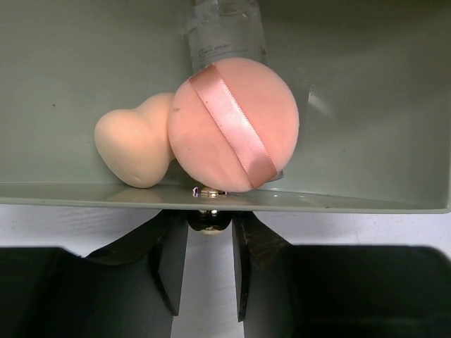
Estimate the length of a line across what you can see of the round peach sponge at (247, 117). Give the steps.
Actual size ≈ 6.1 cm
Endpoints: (178, 160), (290, 91)
Apparent size = sqrt((290 - 178)^2 + (160 - 91)^2) = 132 px
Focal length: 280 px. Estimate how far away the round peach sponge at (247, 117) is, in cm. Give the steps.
Depth = focal length * actual size / apparent size = 280 * 6.1 / 132 = 12.9 cm
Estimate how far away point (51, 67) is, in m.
0.157
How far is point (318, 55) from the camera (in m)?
0.182
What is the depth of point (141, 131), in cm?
13.2
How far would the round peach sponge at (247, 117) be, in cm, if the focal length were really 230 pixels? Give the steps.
Depth = focal length * actual size / apparent size = 230 * 6.1 / 132 = 10.6 cm
